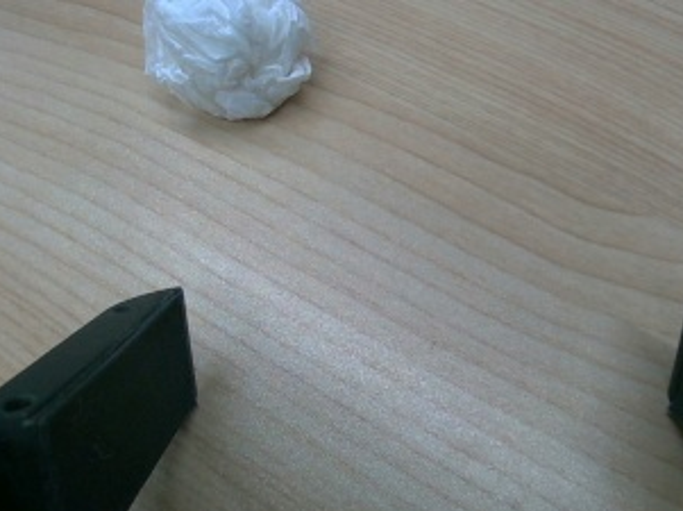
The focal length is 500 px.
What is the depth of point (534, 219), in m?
0.114
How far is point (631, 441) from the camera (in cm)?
9.3
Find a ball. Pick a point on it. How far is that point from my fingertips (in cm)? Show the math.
Where the fingertips would meet: pixel (426, 301), depth ≈ 11.2 cm
Ball: pixel (228, 55), depth ≈ 10.9 cm
Forward = object depth − fingertip depth = 10.9 − 11.2 = -0.3 cm
Right of the fingertips ≈ -4.4 cm
Down from the fingertips ≈ -5.5 cm
Distance = √(forward² + right² + down²) = √((-0.3)² + (-4.4)² + (-5.5)²) = 7.0 cm
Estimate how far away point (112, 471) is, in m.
0.062
